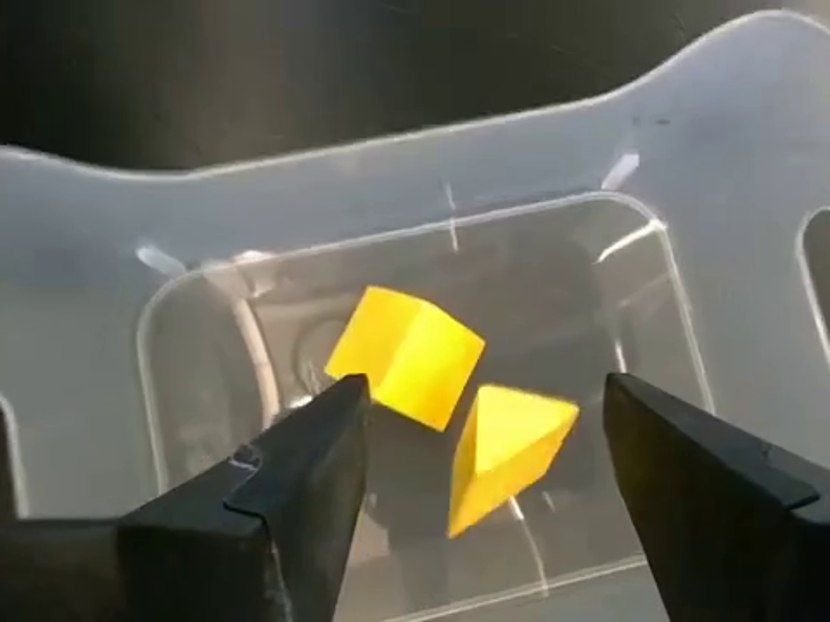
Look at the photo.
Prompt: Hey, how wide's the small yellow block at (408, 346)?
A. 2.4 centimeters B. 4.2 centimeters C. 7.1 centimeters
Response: B

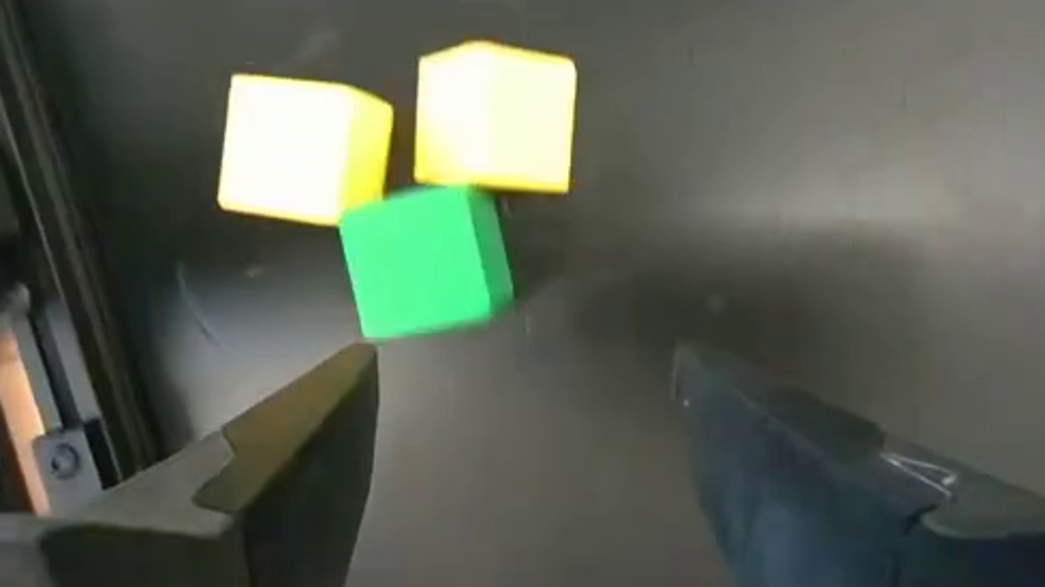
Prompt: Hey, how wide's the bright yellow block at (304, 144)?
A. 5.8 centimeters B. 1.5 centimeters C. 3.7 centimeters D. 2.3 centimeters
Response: C

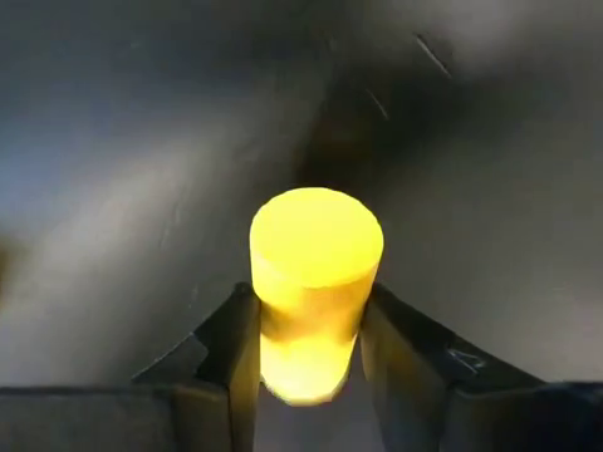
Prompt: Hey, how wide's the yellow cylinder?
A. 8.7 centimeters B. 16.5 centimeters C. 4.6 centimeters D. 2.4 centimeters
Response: D

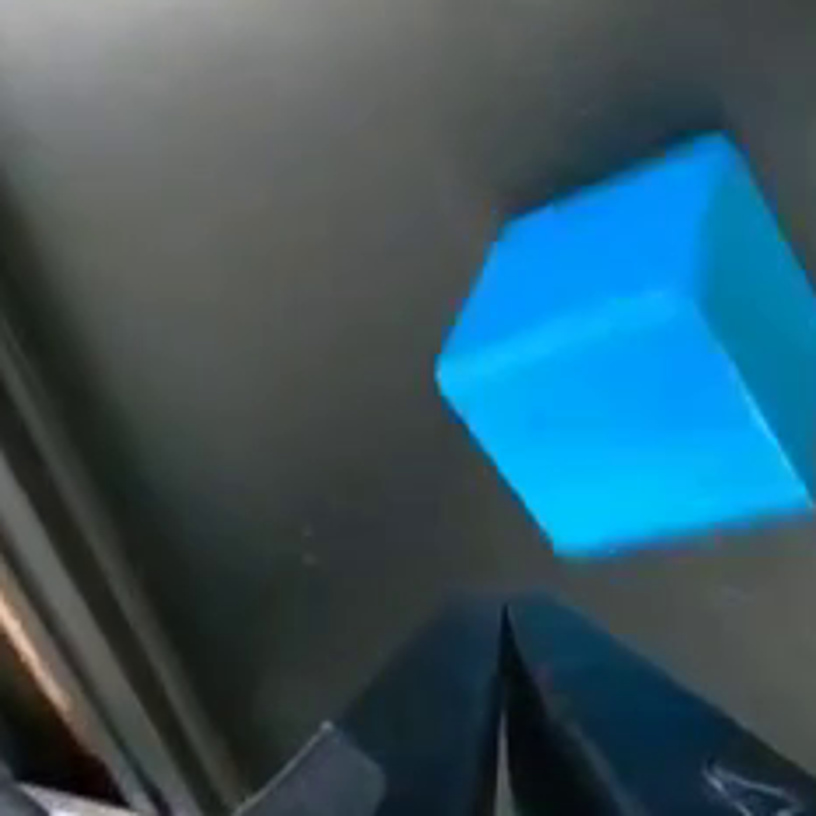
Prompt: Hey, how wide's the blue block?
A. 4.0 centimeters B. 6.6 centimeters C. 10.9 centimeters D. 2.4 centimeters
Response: A

